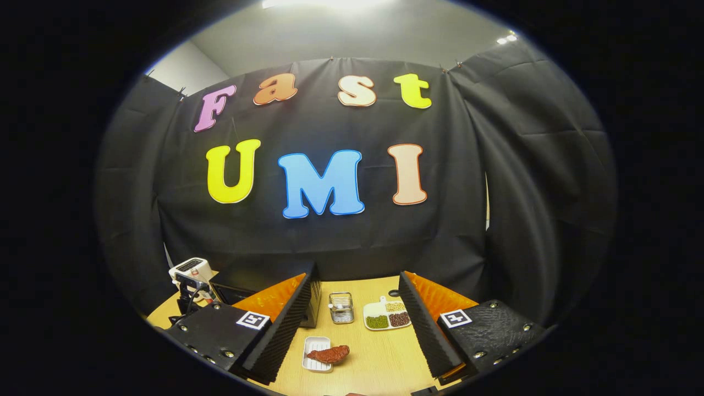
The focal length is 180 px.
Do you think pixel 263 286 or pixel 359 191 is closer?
pixel 263 286

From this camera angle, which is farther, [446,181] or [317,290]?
[446,181]

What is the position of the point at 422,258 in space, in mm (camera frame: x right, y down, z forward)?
(335, 312, 759)

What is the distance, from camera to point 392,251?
0.751 m

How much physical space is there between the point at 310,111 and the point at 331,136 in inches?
7.03

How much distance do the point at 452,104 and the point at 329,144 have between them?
72.5cm

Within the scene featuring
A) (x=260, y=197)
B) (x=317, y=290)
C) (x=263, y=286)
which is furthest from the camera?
(x=260, y=197)

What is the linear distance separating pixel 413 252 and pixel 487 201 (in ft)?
1.509

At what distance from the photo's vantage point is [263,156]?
2.190 ft

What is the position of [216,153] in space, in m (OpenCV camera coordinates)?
(-0.647, -0.260, 0.615)

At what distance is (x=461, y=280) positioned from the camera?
673mm

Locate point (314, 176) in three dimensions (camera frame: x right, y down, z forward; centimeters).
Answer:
(-15.6, -11.8, 70.7)

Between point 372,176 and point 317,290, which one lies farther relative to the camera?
point 372,176

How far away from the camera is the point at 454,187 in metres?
0.729

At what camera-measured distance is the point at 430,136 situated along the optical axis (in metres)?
0.734

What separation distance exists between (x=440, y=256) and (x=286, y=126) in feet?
3.242

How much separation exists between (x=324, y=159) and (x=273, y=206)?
313 millimetres

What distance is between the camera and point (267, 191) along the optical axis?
685 millimetres

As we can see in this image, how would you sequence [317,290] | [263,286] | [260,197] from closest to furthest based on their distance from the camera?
[263,286] < [317,290] < [260,197]

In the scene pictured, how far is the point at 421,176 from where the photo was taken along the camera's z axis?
29.20 inches

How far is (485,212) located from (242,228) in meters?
1.141

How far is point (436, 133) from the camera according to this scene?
73.1 cm

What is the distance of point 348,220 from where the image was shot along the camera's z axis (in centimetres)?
73.3
